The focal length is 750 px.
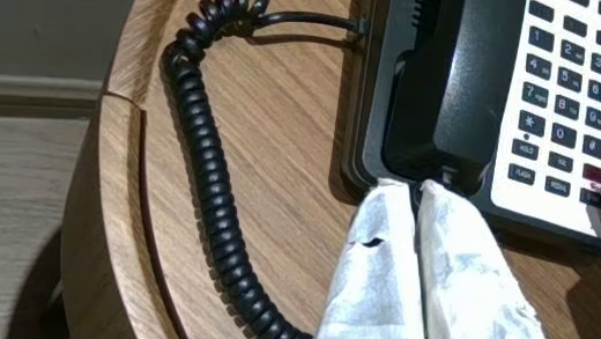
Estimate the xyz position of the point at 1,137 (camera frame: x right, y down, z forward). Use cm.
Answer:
(-35.2, -3.7, 91.9)

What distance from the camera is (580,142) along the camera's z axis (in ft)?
1.229

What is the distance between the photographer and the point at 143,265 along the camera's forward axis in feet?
0.992

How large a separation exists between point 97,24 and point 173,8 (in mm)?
439

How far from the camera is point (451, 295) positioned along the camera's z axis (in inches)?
3.77

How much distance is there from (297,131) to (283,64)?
0.034m

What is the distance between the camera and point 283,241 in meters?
0.333

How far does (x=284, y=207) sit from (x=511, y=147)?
11.3cm

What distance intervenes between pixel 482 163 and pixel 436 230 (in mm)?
211

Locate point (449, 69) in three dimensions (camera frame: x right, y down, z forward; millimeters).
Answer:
(62, -41, 317)

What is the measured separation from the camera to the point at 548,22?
1.254 ft

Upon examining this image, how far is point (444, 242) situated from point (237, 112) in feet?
0.814

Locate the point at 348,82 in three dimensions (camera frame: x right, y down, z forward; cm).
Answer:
(2.4, -4.2, 37.4)

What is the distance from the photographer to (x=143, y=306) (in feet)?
0.966

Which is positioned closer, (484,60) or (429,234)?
(429,234)

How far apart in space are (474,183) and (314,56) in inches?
3.99

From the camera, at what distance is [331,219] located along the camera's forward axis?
34.6cm

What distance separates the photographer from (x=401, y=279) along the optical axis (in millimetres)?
101

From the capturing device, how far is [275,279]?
0.324 m
